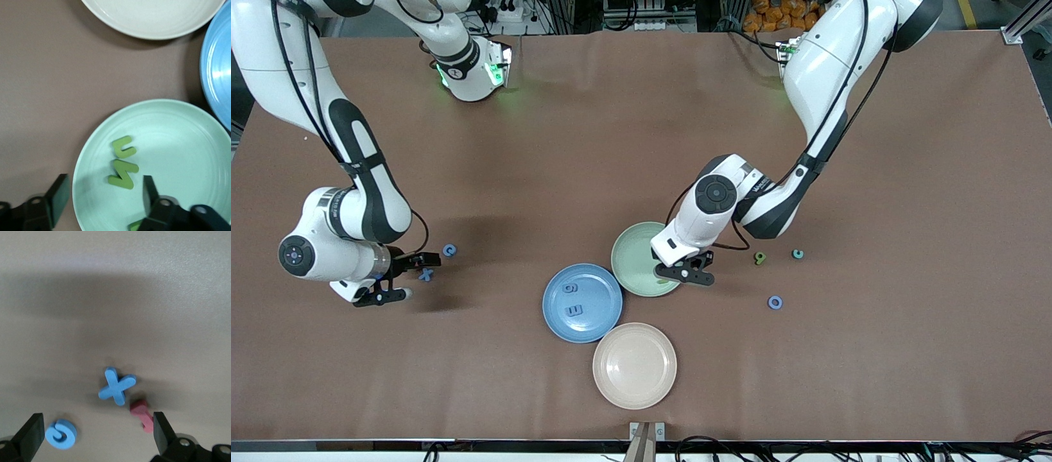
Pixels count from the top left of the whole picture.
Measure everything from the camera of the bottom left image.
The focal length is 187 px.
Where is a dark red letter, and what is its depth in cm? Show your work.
Pixel: (143, 414)
Edge pixels: (136, 400), (148, 432)
Span in the image = √((148 - 136)² + (432 - 400)²) = 34 px
Actual span ≈ 3.4 cm
Distance from the camera = focal length · actual span / span in the image = 187 · 3.4 / 34 = 18.7 cm
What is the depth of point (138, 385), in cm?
17.4
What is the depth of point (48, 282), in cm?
15.1
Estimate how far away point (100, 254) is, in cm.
14.0
